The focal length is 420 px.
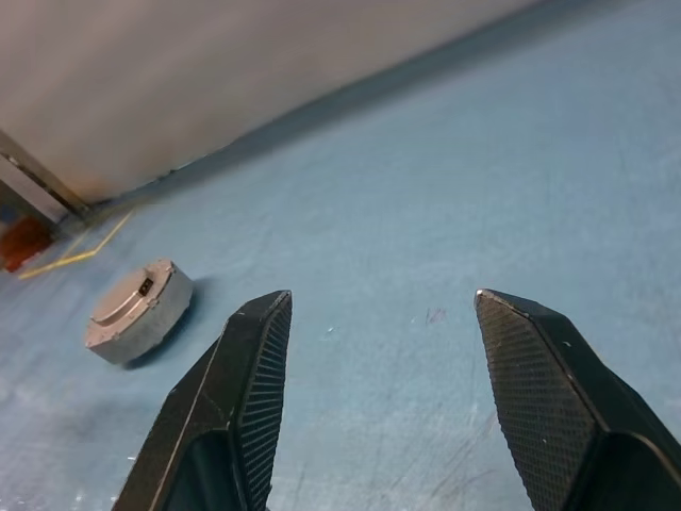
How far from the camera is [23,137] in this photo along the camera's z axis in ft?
2.59

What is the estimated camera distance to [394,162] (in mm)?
350

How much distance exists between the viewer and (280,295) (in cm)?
9.8

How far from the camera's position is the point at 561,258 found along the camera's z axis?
201mm

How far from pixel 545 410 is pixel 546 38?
1.319 feet

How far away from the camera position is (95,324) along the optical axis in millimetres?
345

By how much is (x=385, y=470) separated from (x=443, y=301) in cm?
8.7

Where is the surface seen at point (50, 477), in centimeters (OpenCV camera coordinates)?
(-19.8, 15.3, 29.2)

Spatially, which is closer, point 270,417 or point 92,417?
point 270,417

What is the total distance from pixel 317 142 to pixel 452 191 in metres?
0.23

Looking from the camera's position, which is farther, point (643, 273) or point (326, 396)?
point (326, 396)

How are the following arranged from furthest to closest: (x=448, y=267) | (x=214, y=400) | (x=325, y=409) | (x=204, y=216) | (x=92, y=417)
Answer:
1. (x=204, y=216)
2. (x=92, y=417)
3. (x=448, y=267)
4. (x=325, y=409)
5. (x=214, y=400)

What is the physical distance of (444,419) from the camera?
0.17 m

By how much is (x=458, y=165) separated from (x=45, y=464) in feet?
1.21

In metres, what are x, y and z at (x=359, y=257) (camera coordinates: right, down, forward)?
(0.016, 0.000, 0.281)

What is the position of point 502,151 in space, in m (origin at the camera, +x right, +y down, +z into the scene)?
(0.114, -0.072, 0.285)

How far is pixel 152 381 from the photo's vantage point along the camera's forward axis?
12.05 inches

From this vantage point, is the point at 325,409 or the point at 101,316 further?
the point at 101,316

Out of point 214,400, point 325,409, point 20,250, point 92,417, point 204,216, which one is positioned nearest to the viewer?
point 214,400

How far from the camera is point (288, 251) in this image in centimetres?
33.4

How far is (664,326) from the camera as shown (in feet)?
0.52

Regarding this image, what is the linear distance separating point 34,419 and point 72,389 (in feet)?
0.13

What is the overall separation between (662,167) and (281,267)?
9.45 inches
